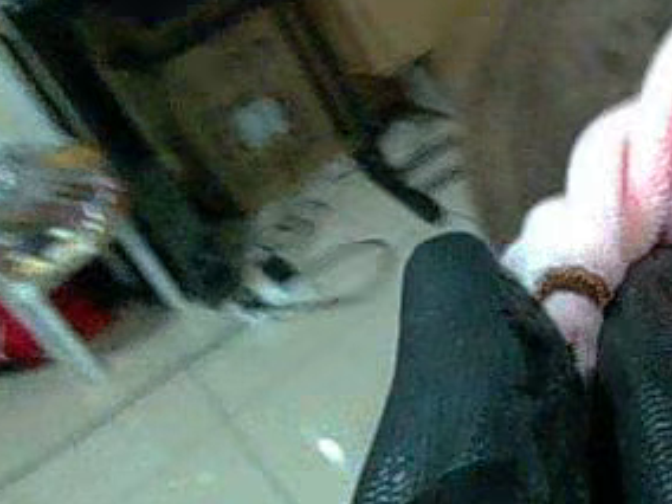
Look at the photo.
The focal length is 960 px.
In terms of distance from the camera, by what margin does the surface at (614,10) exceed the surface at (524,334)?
58.0 centimeters.
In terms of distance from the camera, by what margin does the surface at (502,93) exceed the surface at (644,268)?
61.7 centimeters.
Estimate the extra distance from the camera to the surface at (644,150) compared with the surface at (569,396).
2.5 centimeters.
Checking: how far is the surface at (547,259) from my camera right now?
8.8 centimeters.
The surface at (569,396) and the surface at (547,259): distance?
2.1 centimeters.
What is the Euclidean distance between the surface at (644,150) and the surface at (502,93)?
61.7 centimeters.
